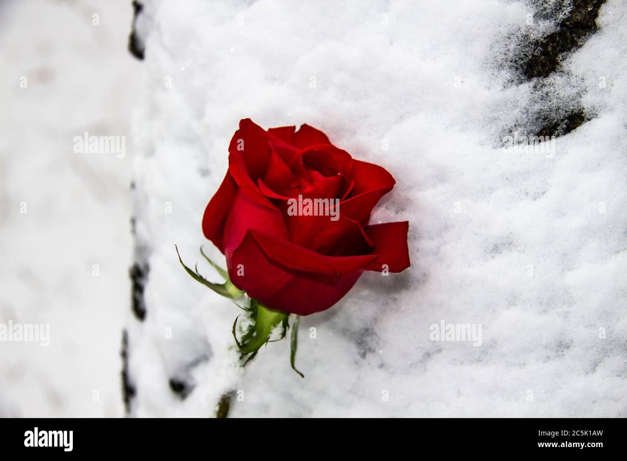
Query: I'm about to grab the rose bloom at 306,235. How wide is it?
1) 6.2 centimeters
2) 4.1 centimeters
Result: 1) 6.2 centimeters
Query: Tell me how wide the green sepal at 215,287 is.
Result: 0.8 centimeters
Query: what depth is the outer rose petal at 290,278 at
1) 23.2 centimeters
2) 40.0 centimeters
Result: 1) 23.2 centimeters
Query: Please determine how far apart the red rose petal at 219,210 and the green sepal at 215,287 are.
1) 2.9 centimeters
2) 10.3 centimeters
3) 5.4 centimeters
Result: 1) 2.9 centimeters
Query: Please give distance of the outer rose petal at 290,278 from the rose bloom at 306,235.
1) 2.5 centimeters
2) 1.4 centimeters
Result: 2) 1.4 centimeters
